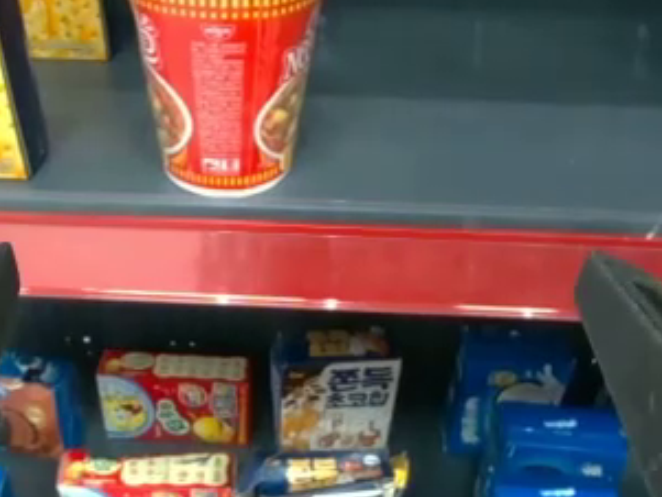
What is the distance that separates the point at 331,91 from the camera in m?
0.43

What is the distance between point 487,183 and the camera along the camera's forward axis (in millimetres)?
353

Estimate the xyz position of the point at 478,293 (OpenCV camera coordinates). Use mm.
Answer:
(65, 21, 333)

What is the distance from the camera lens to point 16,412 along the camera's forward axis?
2.028 feet

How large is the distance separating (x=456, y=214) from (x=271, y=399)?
41.5cm

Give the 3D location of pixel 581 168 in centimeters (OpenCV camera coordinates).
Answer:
(12.0, -3.8, 37.2)

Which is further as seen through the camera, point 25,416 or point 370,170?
point 25,416

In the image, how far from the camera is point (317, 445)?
0.63 meters

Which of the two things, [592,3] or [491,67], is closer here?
[491,67]

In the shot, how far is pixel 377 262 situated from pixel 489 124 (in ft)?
0.41

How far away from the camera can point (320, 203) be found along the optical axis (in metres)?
0.33

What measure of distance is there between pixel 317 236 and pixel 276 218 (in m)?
0.02

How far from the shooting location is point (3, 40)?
0.973ft

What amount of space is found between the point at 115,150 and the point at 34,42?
0.14 m

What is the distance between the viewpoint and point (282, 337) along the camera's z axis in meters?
0.61

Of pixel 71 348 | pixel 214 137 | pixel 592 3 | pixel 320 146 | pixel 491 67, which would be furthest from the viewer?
pixel 71 348

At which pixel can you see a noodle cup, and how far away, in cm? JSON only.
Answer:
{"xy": [218, 51], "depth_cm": 28.4}

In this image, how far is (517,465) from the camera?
0.56 m
